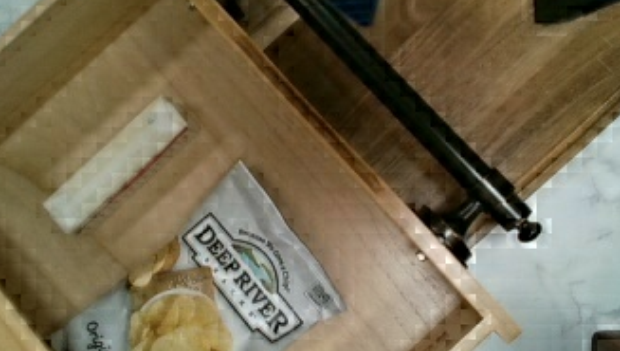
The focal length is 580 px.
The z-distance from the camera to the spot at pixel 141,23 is 0.465m.
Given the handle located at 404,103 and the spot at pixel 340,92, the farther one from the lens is the spot at pixel 340,92.
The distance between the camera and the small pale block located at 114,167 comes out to 0.424m.
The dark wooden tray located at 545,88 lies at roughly 0.434m from the camera.
